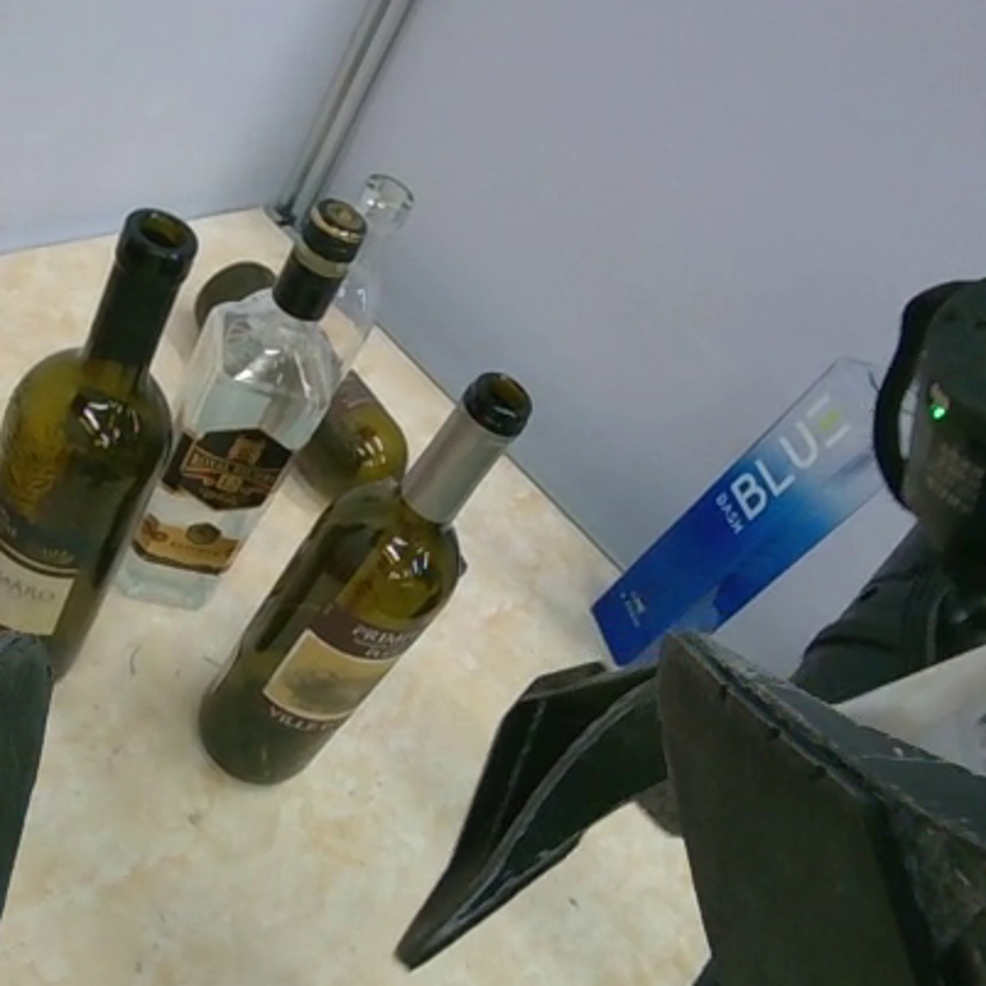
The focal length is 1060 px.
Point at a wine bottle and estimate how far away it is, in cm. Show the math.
Location: (371, 577)
Endpoints: (313, 530), (428, 622)
Apparent size = √((428 − 313)² + (622 − 530)²) = 147 px
Real size ≈ 6.9 cm
Depth = focal length × real size / apparent size = 1060 × 6.9 / 147 = 49.8 cm
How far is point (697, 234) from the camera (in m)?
0.83
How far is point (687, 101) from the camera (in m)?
0.80
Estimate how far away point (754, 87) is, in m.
0.77
